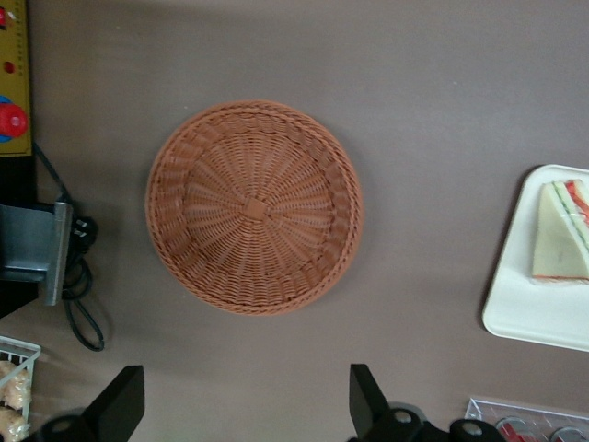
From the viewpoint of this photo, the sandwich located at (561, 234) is 47.6 cm away.
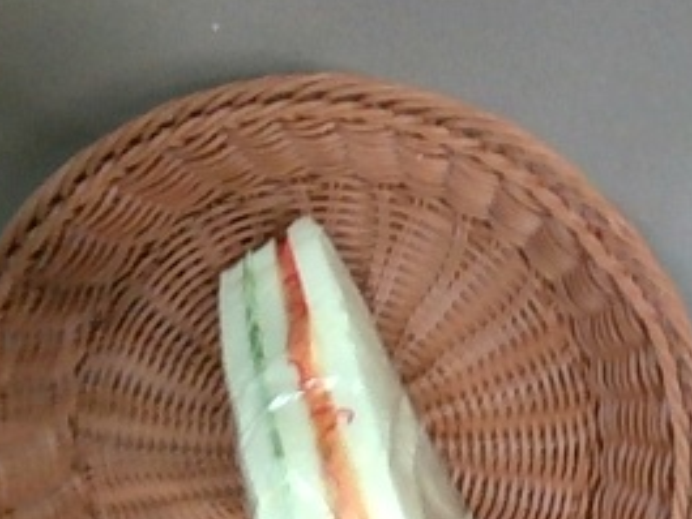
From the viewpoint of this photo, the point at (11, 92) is 42.8 cm away.
